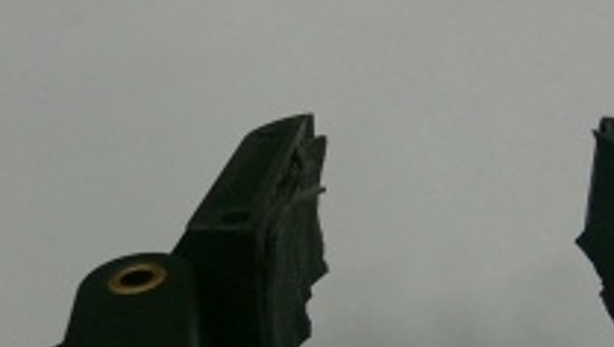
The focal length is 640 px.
Comparing pixel x=565, y=266 and pixel x=562, y=98, the more distant object is pixel x=562, y=98.
The Euclidean distance from pixel x=312, y=4 to pixel x=562, y=98 measures 0.124 m.
In camera coordinates, pixel x=145, y=116 has a depth of 0.256 m.
The picture puts pixel x=7, y=113 at a depth of 0.264 m.
The actual distance between pixel x=7, y=113 and pixel x=16, y=107 is close to 0.004 m.
The Euclidean distance from pixel x=450, y=63 to pixel x=145, y=116 measures 0.124 m.
